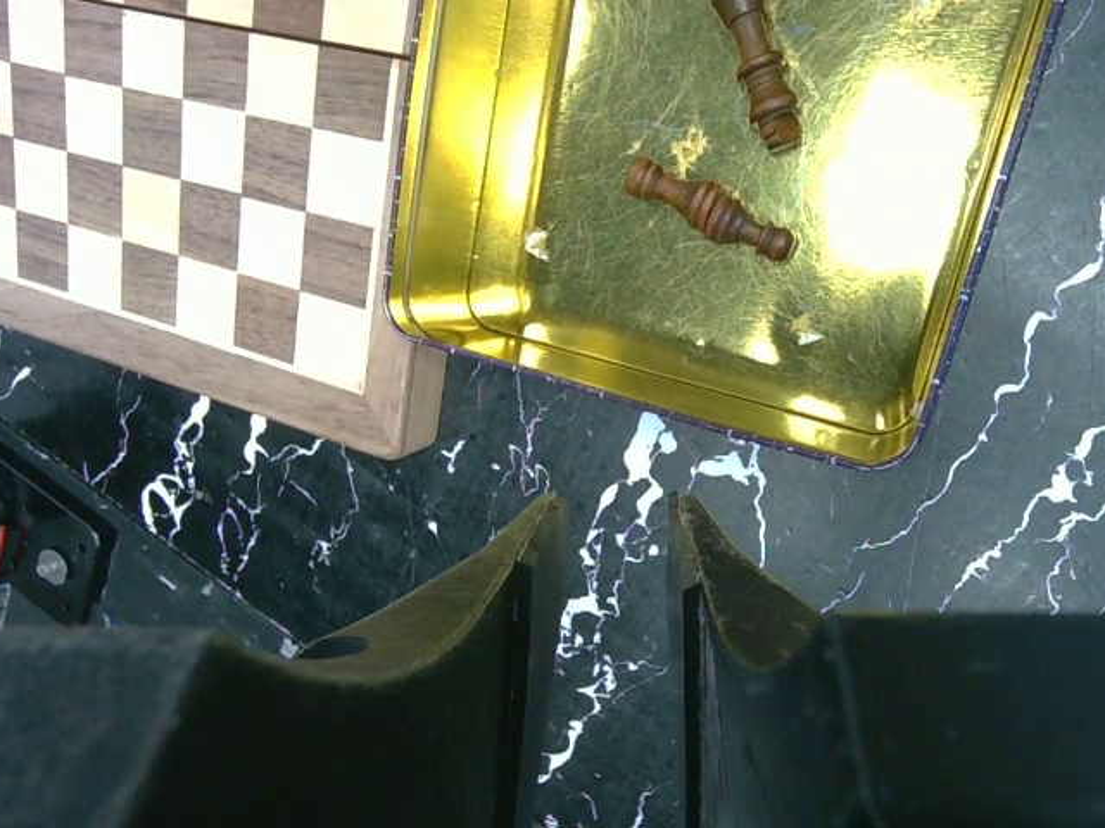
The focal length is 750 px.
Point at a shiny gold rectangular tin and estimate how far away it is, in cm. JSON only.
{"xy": [560, 276], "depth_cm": 27.3}
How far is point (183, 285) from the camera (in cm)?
30.3
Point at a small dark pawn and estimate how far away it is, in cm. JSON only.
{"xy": [701, 199], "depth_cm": 23.5}
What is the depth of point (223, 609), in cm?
37.2
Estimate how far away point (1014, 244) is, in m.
0.231
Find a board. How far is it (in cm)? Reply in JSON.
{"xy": [157, 154], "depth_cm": 29.3}
